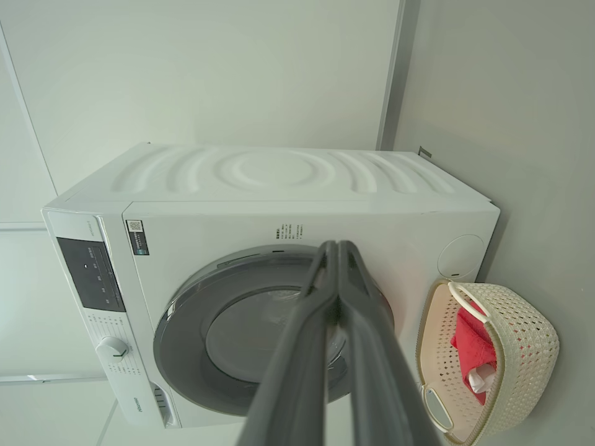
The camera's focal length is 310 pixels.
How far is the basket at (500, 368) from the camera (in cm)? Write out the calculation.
Real size: about 25.2 cm
Edges: (416, 354), (549, 376)
Apparent size = sqrt((549 - 416)^2 + (376 - 354)^2) = 135 px
Distance = focal length * real size / apparent size = 310 * 25.2 / 135 = 57.9 cm
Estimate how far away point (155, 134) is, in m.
0.95
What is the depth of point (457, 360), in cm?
60.4
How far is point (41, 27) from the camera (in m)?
0.77
